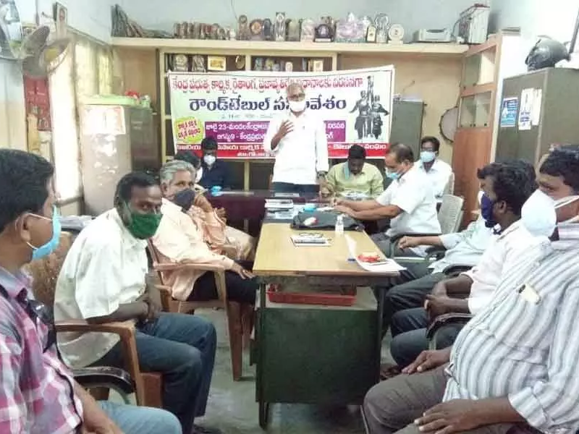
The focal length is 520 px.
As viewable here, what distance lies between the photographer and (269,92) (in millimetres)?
5813

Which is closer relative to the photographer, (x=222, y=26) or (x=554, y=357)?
(x=554, y=357)

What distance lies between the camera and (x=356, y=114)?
5.88 metres

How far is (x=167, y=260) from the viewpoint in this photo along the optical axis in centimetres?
273

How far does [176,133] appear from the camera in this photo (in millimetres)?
5815

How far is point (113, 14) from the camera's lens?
560cm

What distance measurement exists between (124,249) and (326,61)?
4585mm

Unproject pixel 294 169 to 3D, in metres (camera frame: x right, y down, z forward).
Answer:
(0.05, -0.45, 4.92)

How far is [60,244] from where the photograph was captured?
2.23 meters

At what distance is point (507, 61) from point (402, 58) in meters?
1.52

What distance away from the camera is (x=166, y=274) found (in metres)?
2.79

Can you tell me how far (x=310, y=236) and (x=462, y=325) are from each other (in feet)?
3.58

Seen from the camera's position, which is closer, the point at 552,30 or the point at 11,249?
the point at 11,249

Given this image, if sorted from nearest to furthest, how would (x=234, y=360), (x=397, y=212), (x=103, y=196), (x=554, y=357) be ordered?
1. (x=554, y=357)
2. (x=234, y=360)
3. (x=397, y=212)
4. (x=103, y=196)

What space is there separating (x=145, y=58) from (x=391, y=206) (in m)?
3.91

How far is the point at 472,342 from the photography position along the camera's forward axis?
152cm

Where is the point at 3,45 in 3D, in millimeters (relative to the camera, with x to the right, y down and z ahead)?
(-1699, -1016, 3053)

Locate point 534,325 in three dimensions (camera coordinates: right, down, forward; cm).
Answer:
(64, 28, 136)

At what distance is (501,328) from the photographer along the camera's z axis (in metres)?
1.44

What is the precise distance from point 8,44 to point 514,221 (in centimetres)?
299

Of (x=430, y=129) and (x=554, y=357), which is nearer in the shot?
(x=554, y=357)

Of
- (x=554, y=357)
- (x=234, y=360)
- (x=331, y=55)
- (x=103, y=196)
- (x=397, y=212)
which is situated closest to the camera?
(x=554, y=357)

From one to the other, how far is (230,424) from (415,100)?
463 cm
